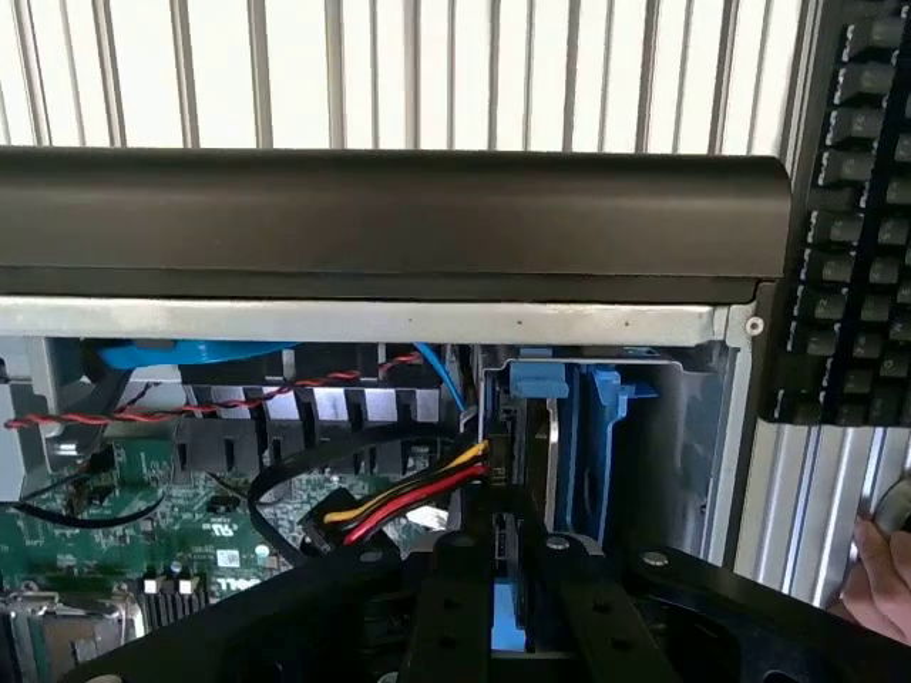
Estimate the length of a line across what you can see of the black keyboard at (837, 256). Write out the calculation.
Actual size ≈ 18.9 cm
Edge pixels: (837, 46), (837, 424)
Size in pixels = 424 - 46 = 378 px
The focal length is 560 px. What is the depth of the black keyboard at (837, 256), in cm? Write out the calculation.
Depth = focal length × actual size / size in pixels = 560 × 18.9 / 378 = 28.0 cm
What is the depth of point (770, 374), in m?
0.306
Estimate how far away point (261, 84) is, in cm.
29.5
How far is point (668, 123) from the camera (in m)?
0.299
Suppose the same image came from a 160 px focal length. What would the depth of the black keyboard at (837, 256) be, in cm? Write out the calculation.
Depth = focal length × actual size / size in pixels = 160 × 18.9 / 378 = 8.0 cm
